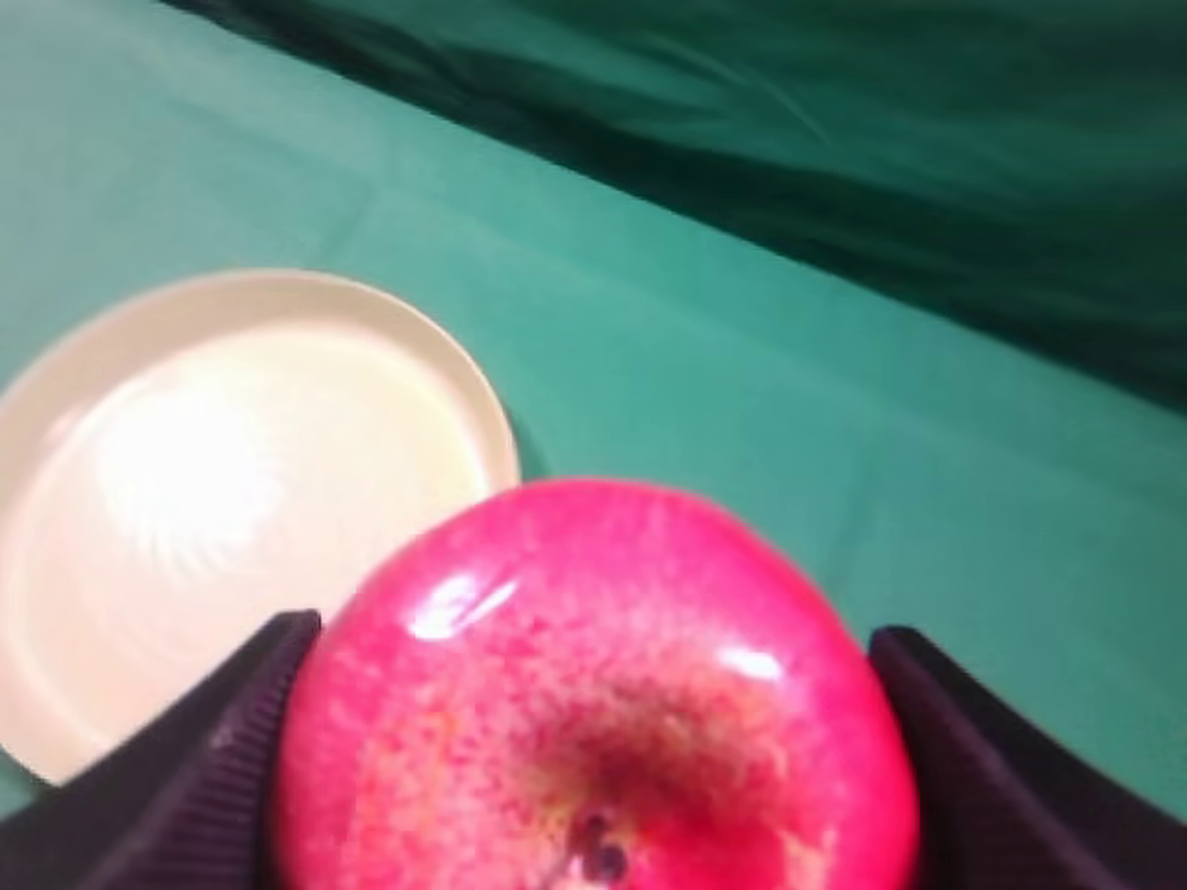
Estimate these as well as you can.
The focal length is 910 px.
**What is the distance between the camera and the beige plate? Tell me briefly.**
Roughly 32.5 centimetres.

